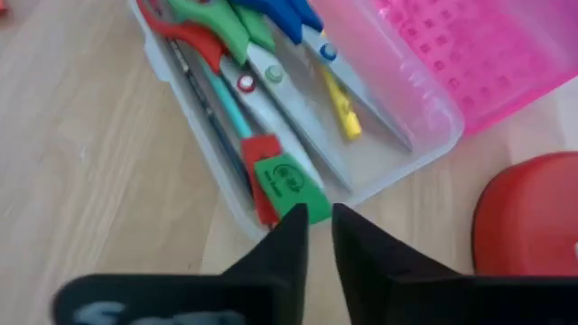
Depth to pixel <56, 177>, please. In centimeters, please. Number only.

14.8

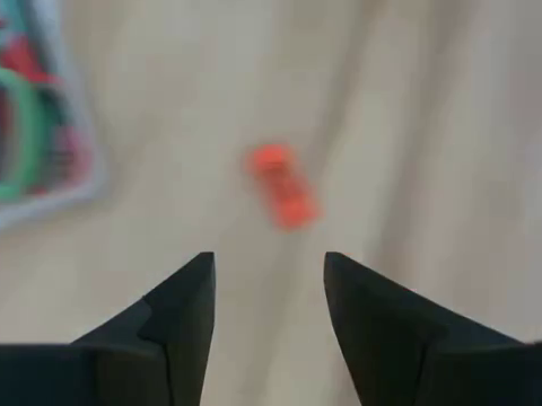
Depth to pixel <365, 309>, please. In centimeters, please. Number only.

8.2

